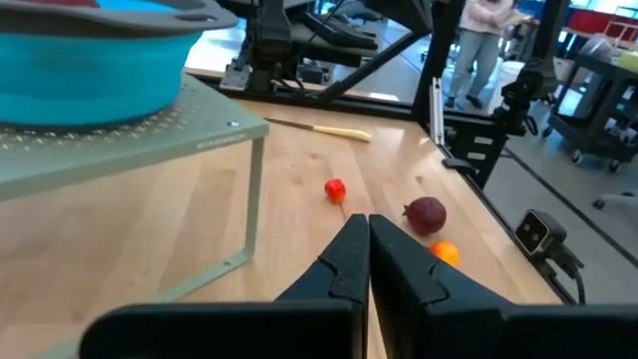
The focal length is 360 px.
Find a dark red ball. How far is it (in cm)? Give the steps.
Position in the image: (425, 211)
Edges: (410, 225), (442, 205)
Apparent size = sqrt((442 - 410)^2 + (225 - 205)^2) = 38 px
Physical size: about 4.6 cm
Depth = focal length * physical size / apparent size = 360 * 4.6 / 38 = 43.6 cm
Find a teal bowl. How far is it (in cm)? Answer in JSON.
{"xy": [80, 65], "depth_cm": 18.7}
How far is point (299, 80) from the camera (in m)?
0.858
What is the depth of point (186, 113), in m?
0.282
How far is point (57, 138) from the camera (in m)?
0.217
